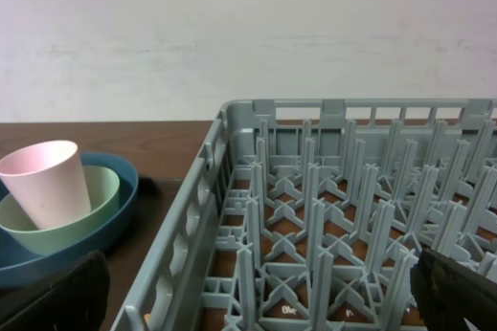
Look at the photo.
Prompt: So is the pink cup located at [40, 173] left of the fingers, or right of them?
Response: Left.

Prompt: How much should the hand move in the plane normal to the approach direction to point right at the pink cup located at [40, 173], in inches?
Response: 8.1 in to the left and 2.3 in down.

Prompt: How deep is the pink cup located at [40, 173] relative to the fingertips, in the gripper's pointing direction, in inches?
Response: 7.4 in.

